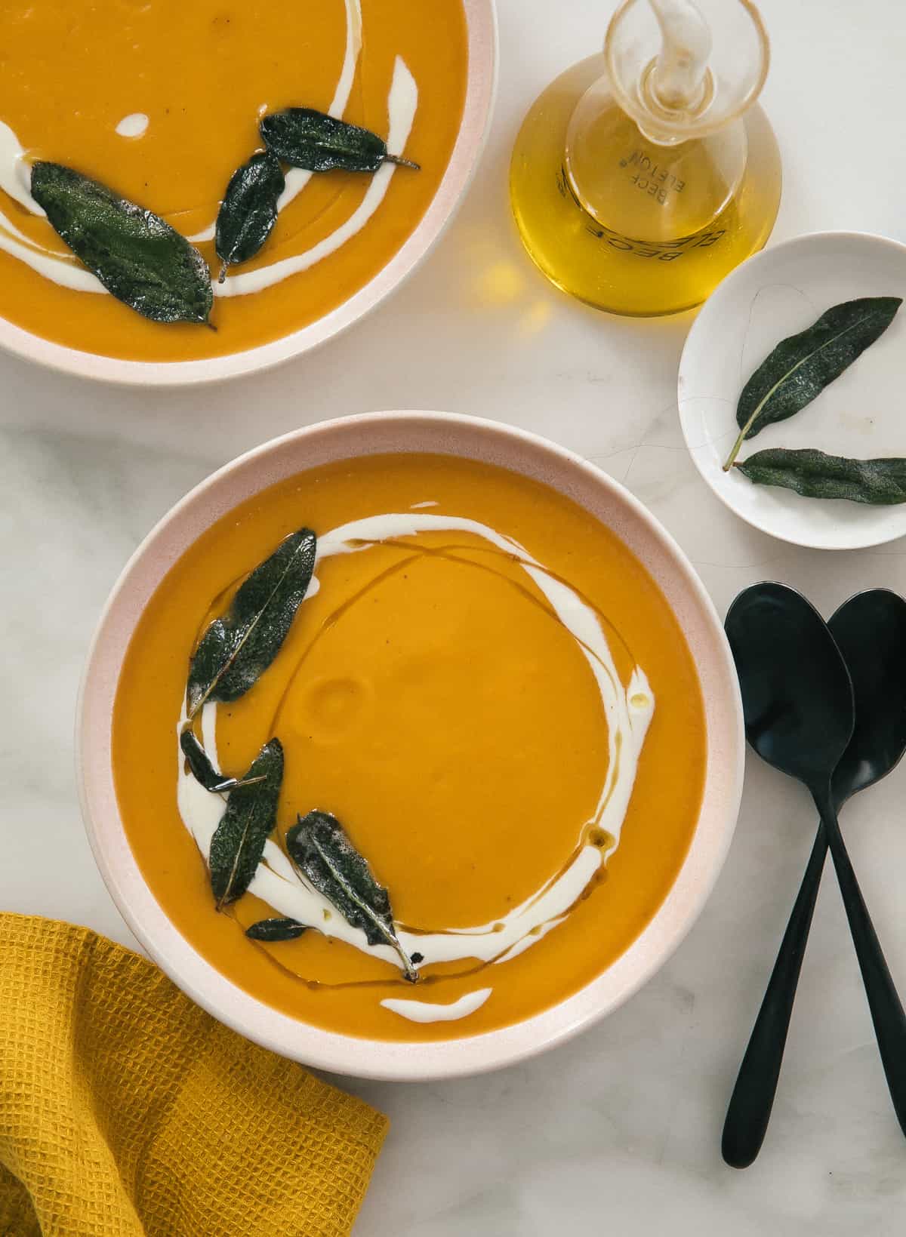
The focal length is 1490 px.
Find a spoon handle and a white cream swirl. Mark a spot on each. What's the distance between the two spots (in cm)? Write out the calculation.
Spoon handle: at (770, 1028), depth ≈ 48.5 cm
White cream swirl: at (547, 897), depth ≈ 45.9 cm
Difference across the image ≈ 8.8 cm
Depth difference = 48.5 - 45.9 = 2.6 cm
Total distance = sqrt(difference across the image^2 + depth difference^2) = sqrt(8.8^2 + 2.6^2) = 9.2 cm
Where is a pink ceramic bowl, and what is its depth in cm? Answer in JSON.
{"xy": [518, 462], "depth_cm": 45.1}
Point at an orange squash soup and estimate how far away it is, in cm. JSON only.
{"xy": [410, 746], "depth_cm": 45.5}
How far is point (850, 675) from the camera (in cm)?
49.0
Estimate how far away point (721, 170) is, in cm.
46.6
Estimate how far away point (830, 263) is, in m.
0.478
